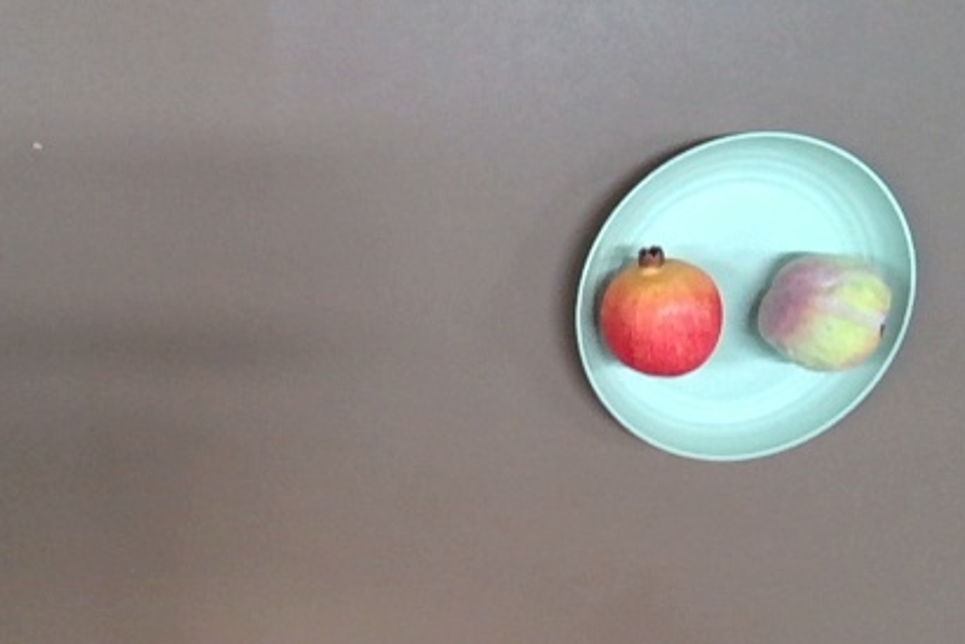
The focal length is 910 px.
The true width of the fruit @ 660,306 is 3.0 inches.
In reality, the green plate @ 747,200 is 8.9 inches wide.
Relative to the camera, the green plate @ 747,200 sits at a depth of 23.5 inches.
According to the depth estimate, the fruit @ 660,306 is 22.0 inches from the camera.
